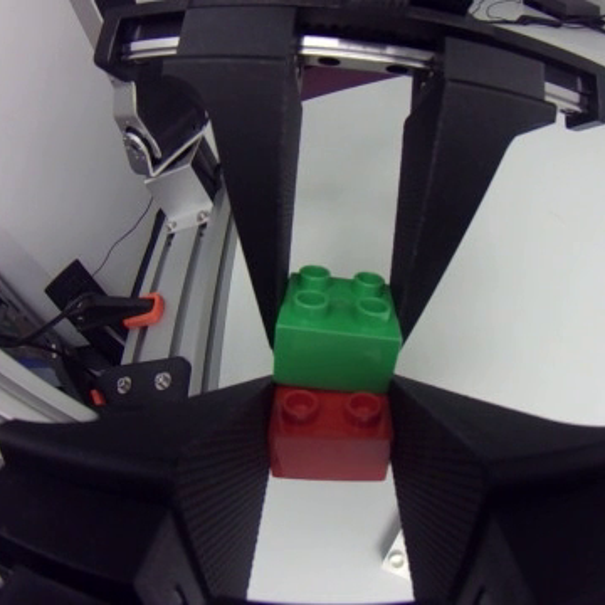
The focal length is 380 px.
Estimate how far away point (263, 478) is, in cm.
8.6
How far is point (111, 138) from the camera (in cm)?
124.1
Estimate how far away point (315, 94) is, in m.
0.590
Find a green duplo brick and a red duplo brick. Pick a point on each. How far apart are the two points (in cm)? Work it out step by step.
Green duplo brick: at (338, 343), depth ≈ 9.3 cm
Red duplo brick: at (330, 427), depth ≈ 9.3 cm
Offset across the image ≈ 2.2 cm
Depth offset = 9.3 - 9.3 = 0.0 cm
Straight-line distance = √(offset across the image² + depth offset²) = √(2.2² + 0.0²) = 2.2 cm
